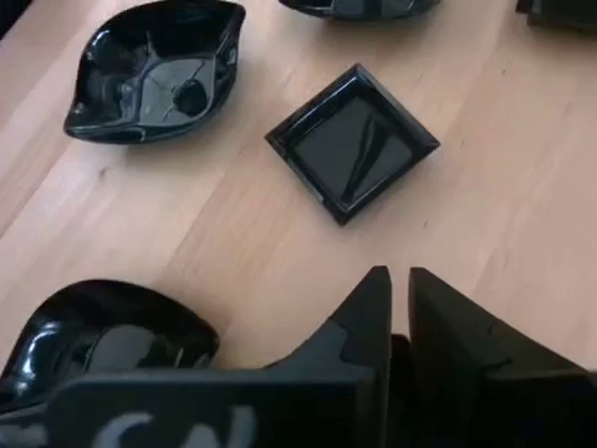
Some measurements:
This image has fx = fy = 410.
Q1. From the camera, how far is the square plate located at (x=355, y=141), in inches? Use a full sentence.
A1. The camera sees the square plate located at (x=355, y=141) at a depth of 8.3 inches.

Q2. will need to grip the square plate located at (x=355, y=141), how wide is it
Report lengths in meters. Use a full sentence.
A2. The estimated width of the square plate located at (x=355, y=141) is 0.062 meters.

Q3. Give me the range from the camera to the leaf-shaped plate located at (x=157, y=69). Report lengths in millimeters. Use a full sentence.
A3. The distance from the camera to the leaf-shaped plate located at (x=157, y=69) is 232 millimeters.

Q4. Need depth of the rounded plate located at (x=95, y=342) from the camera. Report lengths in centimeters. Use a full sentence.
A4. The rounded plate located at (x=95, y=342) lies at roughly 17.9 centimeters from the camera.

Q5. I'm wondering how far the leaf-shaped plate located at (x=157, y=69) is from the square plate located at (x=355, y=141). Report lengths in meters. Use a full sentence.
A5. In the real scene, the square plate located at (x=355, y=141) and the leaf-shaped plate located at (x=157, y=69) are separated by 0.125 meters, point to point.

